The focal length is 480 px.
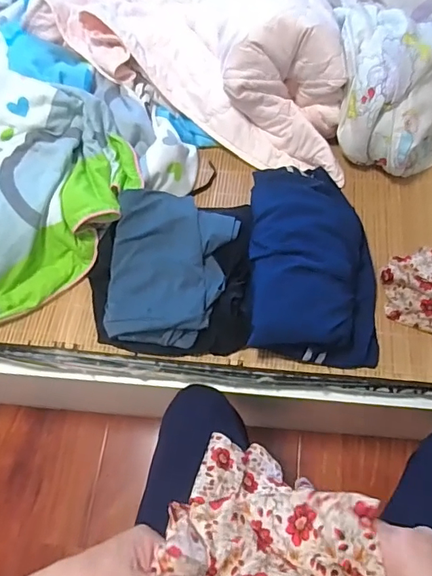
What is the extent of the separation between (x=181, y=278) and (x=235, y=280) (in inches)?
3.37

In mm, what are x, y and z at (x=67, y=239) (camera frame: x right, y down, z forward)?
(-246, -81, 808)

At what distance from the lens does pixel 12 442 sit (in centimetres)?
113.6

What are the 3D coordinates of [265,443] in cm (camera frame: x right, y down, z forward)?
(11.2, 35.2, 107.6)

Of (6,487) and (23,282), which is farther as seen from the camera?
(6,487)

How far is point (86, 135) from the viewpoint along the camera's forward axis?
822mm

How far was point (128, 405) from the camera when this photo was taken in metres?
1.11

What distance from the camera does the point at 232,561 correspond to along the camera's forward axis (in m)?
0.38

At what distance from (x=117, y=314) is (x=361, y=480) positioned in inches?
26.18

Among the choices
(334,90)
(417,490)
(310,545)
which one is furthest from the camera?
(334,90)

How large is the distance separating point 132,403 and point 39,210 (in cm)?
51.6

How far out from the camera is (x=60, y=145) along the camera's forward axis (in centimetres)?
81.3

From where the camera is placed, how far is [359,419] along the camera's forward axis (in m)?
1.05

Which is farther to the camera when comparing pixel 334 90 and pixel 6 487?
pixel 6 487

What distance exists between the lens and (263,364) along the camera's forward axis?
0.74 metres

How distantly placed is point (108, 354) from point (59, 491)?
0.51 metres

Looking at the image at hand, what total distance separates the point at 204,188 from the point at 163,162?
0.325 ft

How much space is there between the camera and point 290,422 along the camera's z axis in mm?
1066

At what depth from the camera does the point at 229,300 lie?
0.74m

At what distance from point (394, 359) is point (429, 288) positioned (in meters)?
0.12

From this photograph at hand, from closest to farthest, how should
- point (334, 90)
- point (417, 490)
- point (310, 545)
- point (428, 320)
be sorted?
point (310, 545), point (417, 490), point (428, 320), point (334, 90)

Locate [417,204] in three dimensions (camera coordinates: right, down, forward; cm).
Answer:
(36.5, -15.1, 84.1)

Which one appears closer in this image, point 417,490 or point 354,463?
point 417,490
